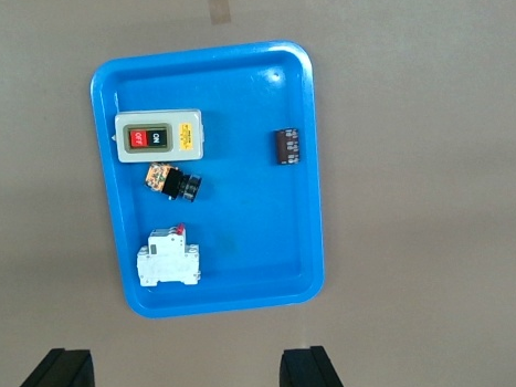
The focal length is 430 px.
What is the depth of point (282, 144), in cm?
52.4
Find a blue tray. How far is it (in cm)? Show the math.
Location: (253, 218)
Edge pixels: (197, 49), (227, 310)
Apparent size = √((227 - 197)² + (310 - 49)²) = 263 px
Actual size ≈ 33.0 cm
Distance from the camera = focal length · actual size / apparent size = 430 · 33.0 / 263 = 54.0 cm
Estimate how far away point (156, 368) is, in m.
0.628
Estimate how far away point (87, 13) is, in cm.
50.9
